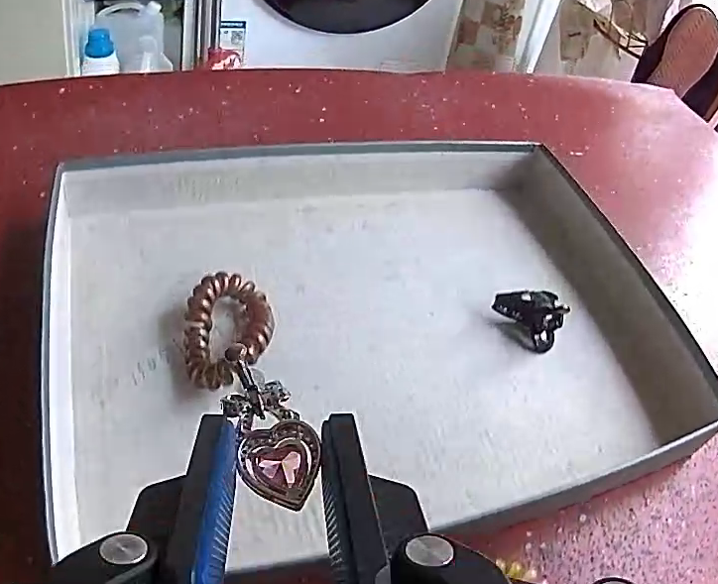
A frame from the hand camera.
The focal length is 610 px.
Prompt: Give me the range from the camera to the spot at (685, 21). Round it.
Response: 86 cm

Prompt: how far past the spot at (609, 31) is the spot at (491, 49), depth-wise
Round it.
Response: 46 cm

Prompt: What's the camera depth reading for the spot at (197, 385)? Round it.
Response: 24 cm

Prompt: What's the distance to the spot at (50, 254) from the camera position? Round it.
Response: 24 cm

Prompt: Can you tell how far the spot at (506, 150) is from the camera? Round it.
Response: 37 cm

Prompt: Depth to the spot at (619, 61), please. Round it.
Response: 106 cm

